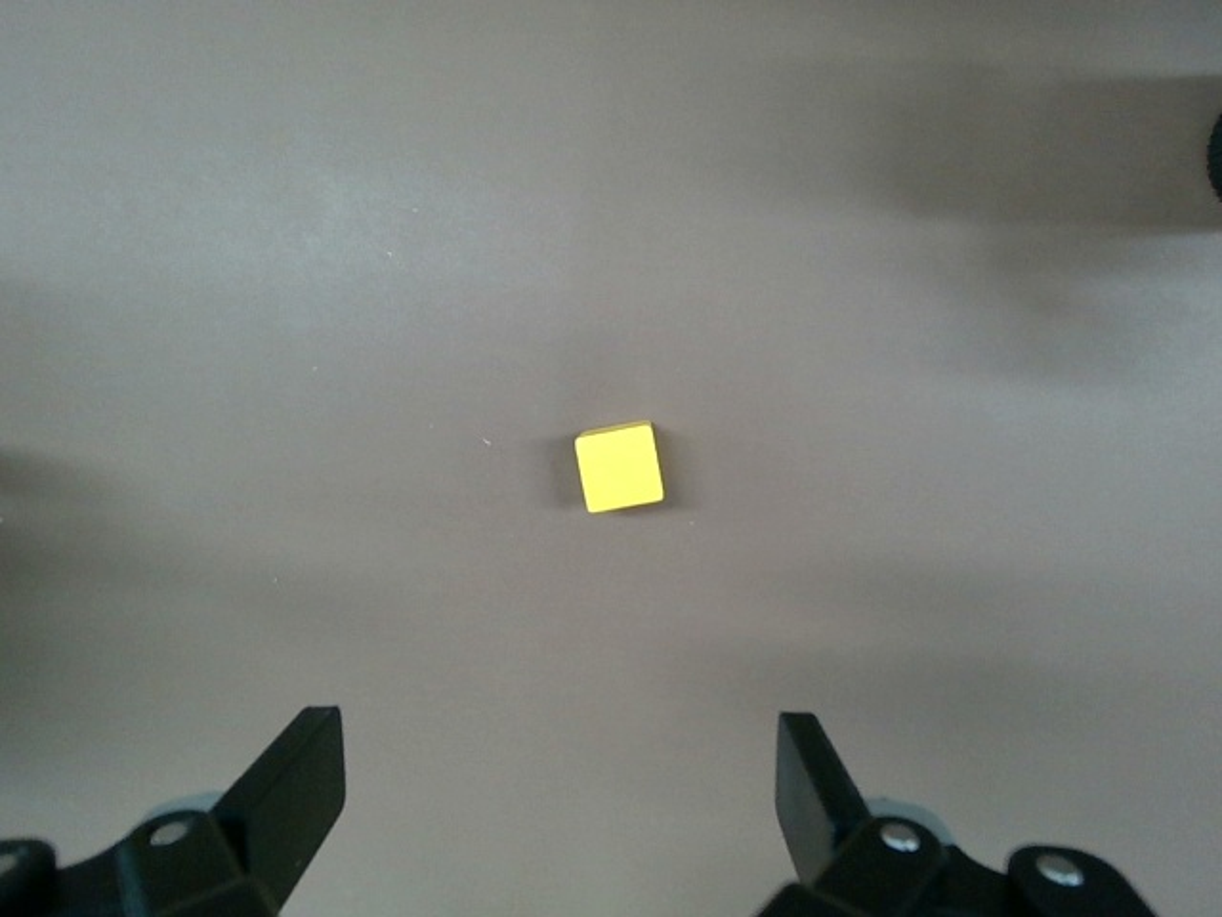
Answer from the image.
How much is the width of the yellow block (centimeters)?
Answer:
4.8
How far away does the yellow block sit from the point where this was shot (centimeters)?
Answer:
46.9
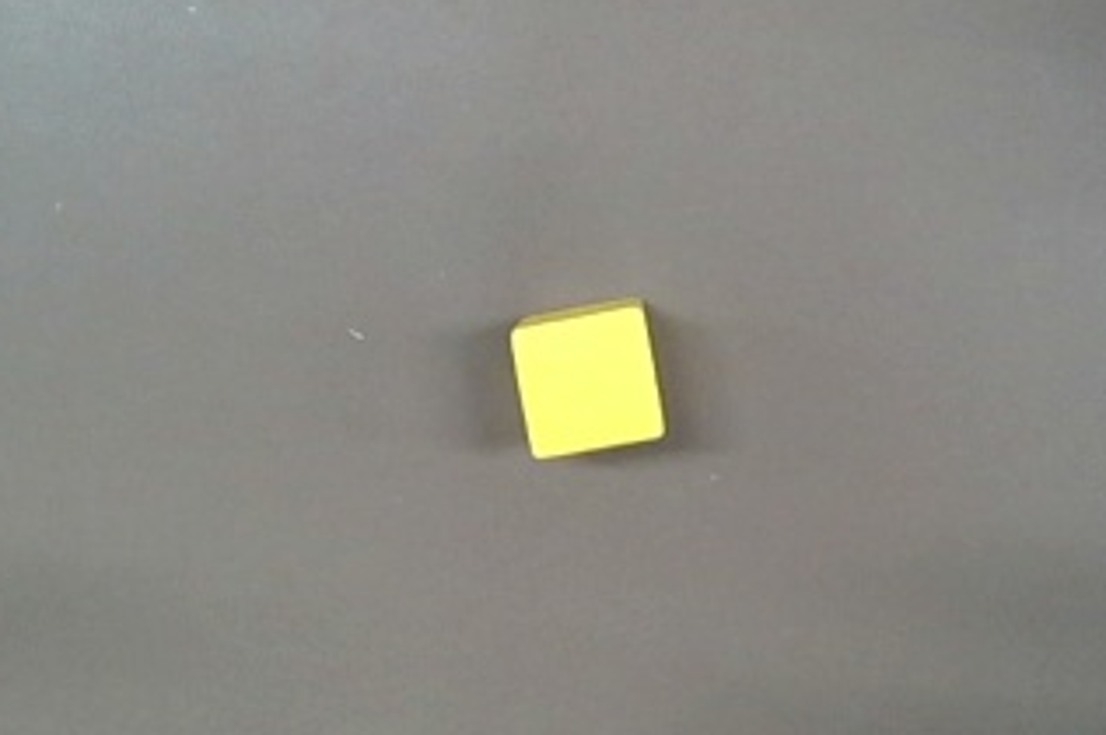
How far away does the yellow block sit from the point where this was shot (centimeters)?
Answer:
49.7
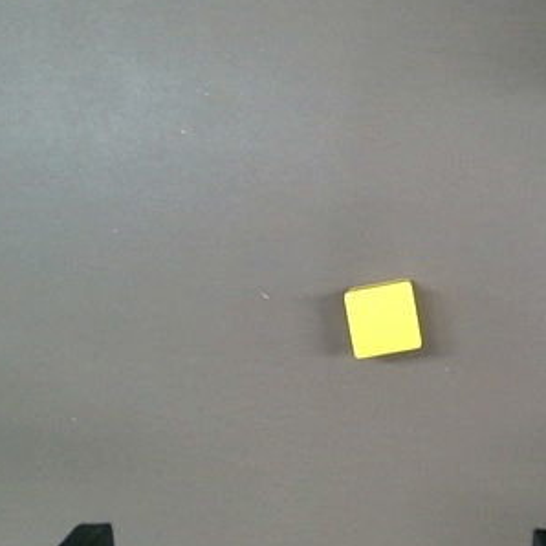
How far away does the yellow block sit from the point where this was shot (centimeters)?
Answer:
51.5
